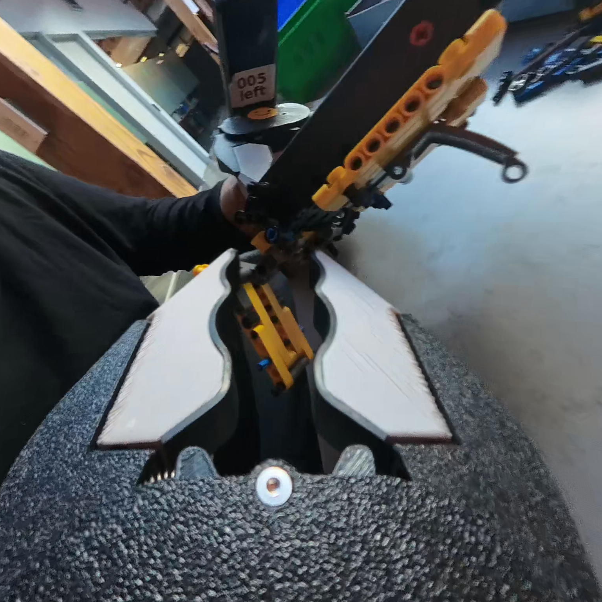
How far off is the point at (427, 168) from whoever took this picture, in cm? 25.8 cm.
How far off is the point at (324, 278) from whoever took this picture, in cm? 11.5 cm.
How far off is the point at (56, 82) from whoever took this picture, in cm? 76.3 cm.
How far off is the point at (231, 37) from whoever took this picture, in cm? 21.1 cm.
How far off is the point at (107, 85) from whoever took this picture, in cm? 389.7 cm.
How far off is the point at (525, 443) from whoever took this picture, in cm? 6.8 cm.
